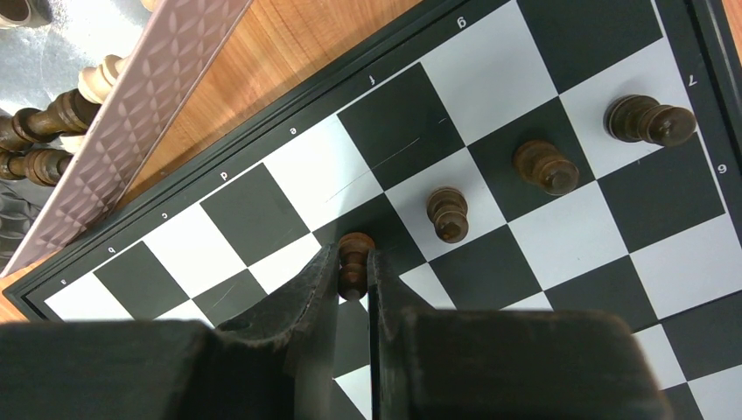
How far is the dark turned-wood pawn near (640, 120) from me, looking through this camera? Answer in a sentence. The z-distance from the camera to the dark turned-wood pawn near (640, 120) is 0.115m.
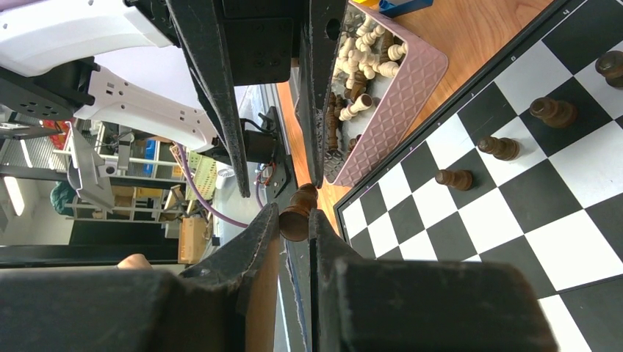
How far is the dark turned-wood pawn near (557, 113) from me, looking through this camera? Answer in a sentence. The z-distance from the camera to the dark turned-wood pawn near (557, 113) is 0.178m.
